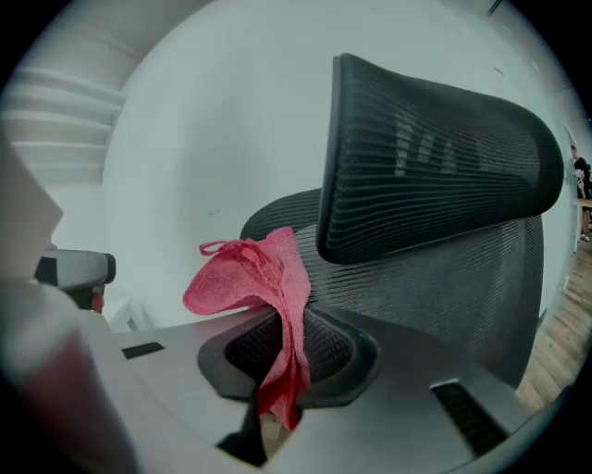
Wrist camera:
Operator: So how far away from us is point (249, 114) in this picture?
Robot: about 21.4 cm
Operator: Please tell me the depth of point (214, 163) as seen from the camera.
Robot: about 24.5 cm
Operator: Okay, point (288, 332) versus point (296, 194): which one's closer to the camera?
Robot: point (288, 332)
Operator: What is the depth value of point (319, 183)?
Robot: about 21.2 cm
